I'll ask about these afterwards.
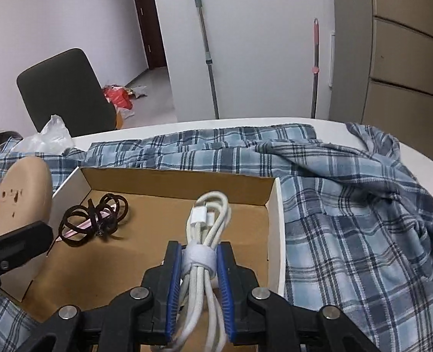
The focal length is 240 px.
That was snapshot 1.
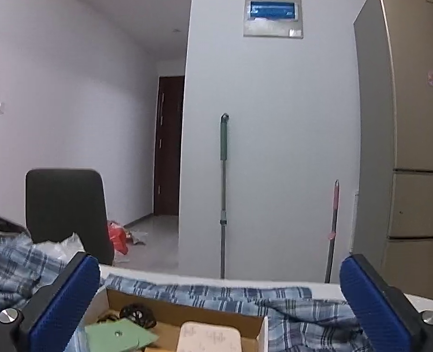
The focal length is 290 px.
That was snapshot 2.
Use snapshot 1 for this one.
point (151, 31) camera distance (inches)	129
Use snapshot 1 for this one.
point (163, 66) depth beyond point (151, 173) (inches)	136
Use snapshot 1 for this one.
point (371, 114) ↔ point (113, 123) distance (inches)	49
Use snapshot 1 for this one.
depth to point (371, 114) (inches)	31
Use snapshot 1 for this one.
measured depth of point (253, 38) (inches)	43
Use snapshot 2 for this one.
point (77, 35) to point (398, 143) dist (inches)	105
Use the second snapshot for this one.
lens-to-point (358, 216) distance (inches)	52
